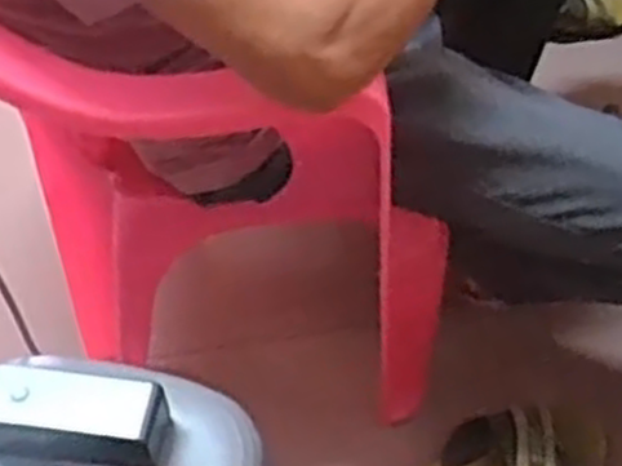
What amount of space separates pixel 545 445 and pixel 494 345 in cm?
13.7

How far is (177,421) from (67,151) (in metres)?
0.281

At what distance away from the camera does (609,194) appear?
802 millimetres

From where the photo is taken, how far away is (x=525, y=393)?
1129 mm

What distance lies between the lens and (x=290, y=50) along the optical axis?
2.168 feet

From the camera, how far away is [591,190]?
801mm

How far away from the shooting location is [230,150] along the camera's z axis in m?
0.833

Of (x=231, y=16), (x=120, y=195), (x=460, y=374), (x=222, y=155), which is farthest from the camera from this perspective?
(x=460, y=374)

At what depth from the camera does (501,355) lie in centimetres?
114.9

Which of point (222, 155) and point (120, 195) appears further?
point (120, 195)

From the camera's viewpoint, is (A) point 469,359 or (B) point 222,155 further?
(A) point 469,359

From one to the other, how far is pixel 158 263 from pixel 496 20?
0.505 metres

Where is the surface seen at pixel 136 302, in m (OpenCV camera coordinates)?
(-0.173, 0.068, 1.026)

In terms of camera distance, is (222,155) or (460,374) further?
(460,374)

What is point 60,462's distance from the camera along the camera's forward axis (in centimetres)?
76.6

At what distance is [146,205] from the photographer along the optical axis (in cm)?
97.0

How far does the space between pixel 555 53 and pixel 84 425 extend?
1205 millimetres

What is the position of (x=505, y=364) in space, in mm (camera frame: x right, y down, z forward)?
(218, 147, 1144)

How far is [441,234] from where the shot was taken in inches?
37.35

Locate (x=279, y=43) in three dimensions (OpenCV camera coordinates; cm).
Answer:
(-2.0, -12.3, 65.8)

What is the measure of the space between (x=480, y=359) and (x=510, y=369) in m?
0.035

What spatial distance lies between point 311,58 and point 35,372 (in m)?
0.313

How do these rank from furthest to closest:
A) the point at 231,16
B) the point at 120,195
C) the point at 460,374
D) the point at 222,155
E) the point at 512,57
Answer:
the point at 512,57 → the point at 460,374 → the point at 120,195 → the point at 222,155 → the point at 231,16
